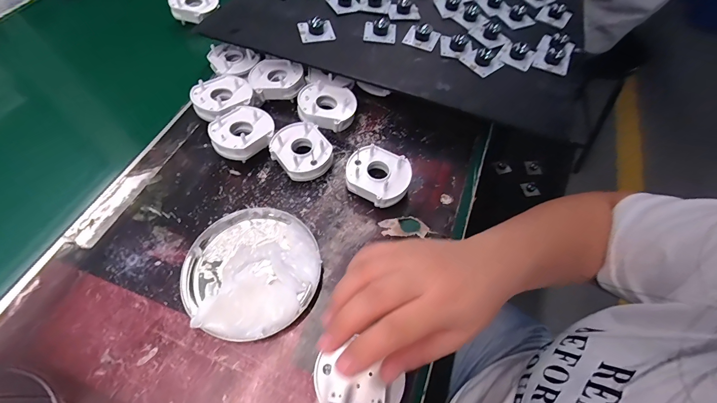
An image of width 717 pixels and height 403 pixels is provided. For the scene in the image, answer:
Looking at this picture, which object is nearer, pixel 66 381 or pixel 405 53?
pixel 66 381

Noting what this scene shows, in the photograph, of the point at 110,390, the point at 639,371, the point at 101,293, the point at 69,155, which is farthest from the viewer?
the point at 69,155

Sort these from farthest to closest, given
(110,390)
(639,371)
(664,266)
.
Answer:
1. (110,390)
2. (664,266)
3. (639,371)

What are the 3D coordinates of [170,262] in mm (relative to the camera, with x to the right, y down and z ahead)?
(-188, 61, 330)

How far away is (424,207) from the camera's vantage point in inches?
14.59

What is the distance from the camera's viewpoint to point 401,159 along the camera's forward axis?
36.7 cm

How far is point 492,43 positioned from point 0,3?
81.0 cm

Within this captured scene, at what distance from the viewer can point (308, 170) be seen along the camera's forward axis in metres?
0.361

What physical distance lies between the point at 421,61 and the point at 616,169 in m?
1.254

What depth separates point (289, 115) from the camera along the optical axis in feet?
1.442

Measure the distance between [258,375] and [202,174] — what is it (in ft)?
0.750

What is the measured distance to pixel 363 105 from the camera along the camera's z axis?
0.453 metres

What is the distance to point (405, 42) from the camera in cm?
44.6

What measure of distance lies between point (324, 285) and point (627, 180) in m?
1.504

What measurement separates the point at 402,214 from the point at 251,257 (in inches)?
6.49

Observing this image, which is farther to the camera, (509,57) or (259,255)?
(509,57)

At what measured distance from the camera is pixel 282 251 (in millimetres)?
335

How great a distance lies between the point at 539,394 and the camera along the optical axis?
0.258m

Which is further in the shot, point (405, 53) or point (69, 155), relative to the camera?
point (69, 155)

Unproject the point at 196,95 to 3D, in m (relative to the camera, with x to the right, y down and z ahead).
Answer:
(-0.196, -0.129, 0.399)

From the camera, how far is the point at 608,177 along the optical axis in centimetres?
131.5

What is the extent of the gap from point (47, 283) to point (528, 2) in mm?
714

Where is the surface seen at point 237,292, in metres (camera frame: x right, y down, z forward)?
(-0.107, 0.080, 0.291)
